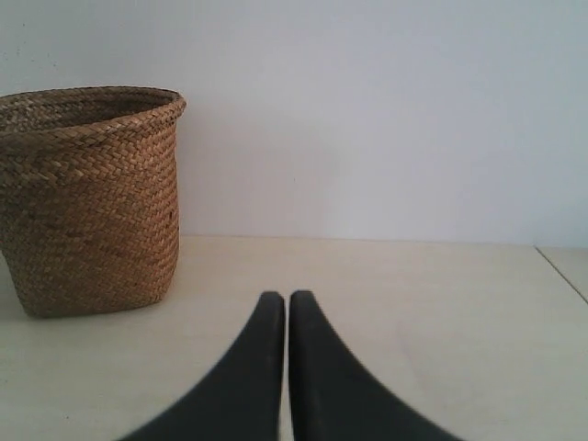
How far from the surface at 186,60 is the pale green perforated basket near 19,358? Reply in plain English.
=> I can't tell, because I don't see any pale green perforated basket.
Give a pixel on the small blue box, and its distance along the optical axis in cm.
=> The camera can't see the small blue box from here.
Range to the basket near 92,220? Reply in plain English.
=> Close to 47.0 cm.
Between the surface at 55,227 and the surface at 250,387, which is nearer the lens? Reply in plain English.
=> It looks like the surface at 250,387 is nearer.
